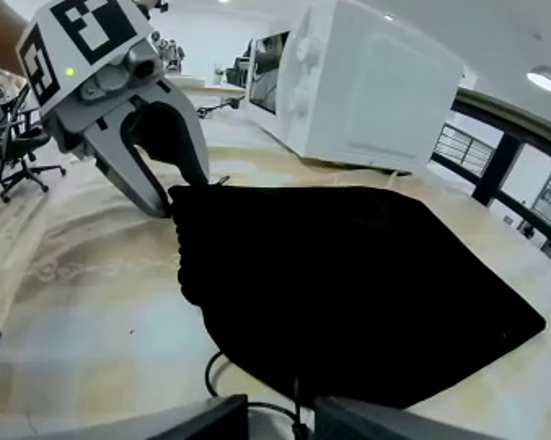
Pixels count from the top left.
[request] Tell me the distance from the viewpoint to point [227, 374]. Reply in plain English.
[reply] Point [227, 374] lies at roughly 4.2 in from the camera.
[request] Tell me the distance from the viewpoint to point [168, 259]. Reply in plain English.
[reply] Point [168, 259] lies at roughly 7.0 in from the camera.
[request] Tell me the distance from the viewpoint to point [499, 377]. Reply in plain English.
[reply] Point [499, 377] lies at roughly 4.7 in from the camera.
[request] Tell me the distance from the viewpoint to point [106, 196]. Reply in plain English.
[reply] Point [106, 196] lies at roughly 9.7 in from the camera.
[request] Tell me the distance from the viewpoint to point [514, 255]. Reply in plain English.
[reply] Point [514, 255] lies at roughly 12.0 in from the camera.
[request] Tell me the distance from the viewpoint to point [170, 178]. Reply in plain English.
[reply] Point [170, 178] lies at roughly 12.1 in from the camera.
